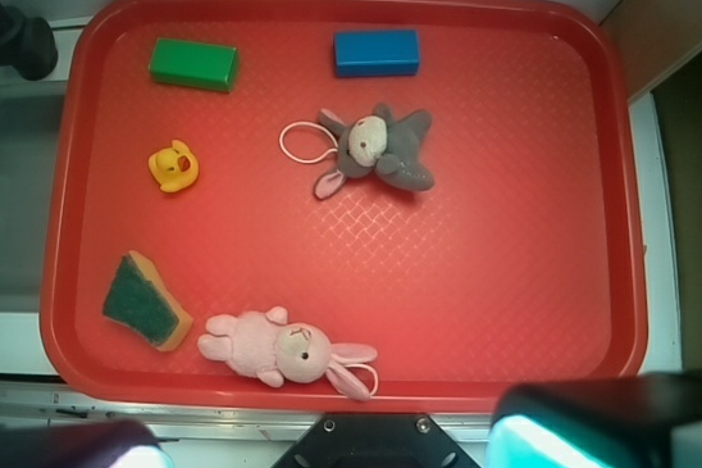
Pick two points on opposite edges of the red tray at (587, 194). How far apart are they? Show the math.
Real span ≈ 40.9 cm
Edge pixels: (55, 194), (637, 205)
Span in pixels = sqrt((637 - 55)^2 + (205 - 194)^2) = 582 px
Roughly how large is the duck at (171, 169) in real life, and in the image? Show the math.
Real span ≈ 3.2 cm
Edge pixels: (155, 180), (194, 155)
Span in pixels = sqrt((194 - 155)^2 + (180 - 155)^2) = 46 px
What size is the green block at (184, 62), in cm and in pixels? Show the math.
Real span ≈ 6.4 cm
Edge pixels: (151, 58), (236, 70)
Span in pixels = sqrt((236 - 151)^2 + (70 - 58)^2) = 86 px
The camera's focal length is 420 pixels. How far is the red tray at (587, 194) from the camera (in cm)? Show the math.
Depth = focal length * real span / span in pixels = 420 * 40.9 / 582 = 29.5 cm
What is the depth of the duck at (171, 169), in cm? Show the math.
Depth = focal length * real span / span in pixels = 420 * 3.2 / 46 = 29.2 cm
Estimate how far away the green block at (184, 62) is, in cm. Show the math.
Depth = focal length * real span / span in pixels = 420 * 6.4 / 86 = 31.3 cm
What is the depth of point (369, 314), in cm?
28.9
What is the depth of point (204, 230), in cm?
29.5
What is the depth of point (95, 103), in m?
0.306
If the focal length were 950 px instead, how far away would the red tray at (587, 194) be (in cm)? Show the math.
Depth = focal length * real span / span in pixels = 950 * 40.9 / 582 = 66.8 cm
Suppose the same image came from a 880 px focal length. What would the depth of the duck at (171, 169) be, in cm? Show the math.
Depth = focal length * real span / span in pixels = 880 * 3.2 / 46 = 61.2 cm
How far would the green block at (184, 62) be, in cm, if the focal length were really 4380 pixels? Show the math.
Depth = focal length * real span / span in pixels = 4380 * 6.4 / 86 = 326.0 cm
